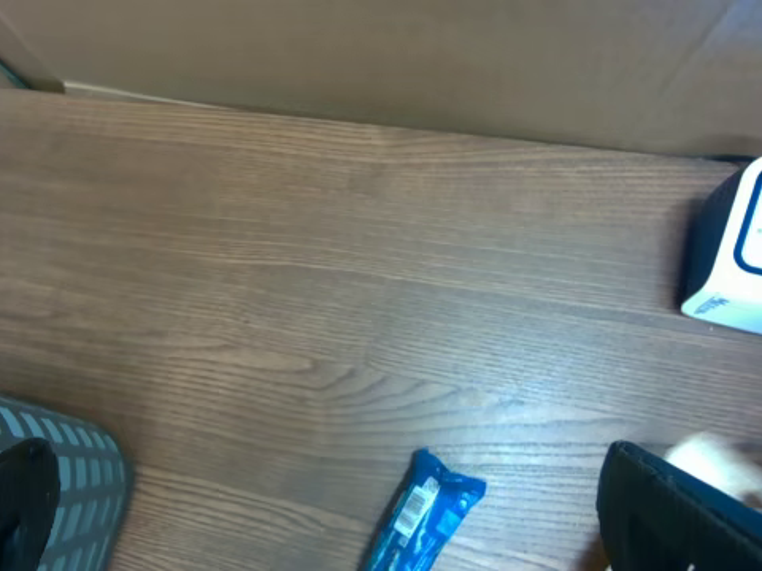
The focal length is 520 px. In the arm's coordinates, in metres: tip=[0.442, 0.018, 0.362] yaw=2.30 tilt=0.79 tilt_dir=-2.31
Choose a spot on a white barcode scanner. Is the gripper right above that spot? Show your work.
White barcode scanner: pixel (756, 264)
Spot straight below the gripper: (361, 464)
Offset right in the image ≈ 0.305 m
Offset up in the image ≈ 0.147 m
Image right, in the arm's axes = (cos(yaw), sin(yaw)) = (cos(2.30), sin(2.30)) = (-0.666, 0.746)
Image up, in the arm's axes = (-sin(yaw), cos(yaw)) = (-0.746, -0.666)
Move = offset right * image right + offset up * image up = 0.305 * (-0.666, 0.746) + 0.147 * (-0.746, -0.666) = (-0.313, 0.130) m
Goal = tip + move = (0.442, 0.018) + (-0.313, 0.130) = (0.129, 0.148) m
Distance to move = sqrt((-0.313)^2 + 0.130^2) = 0.339 m
Lined up (within 0.02 m)? 0.339 >= 0.02, so no
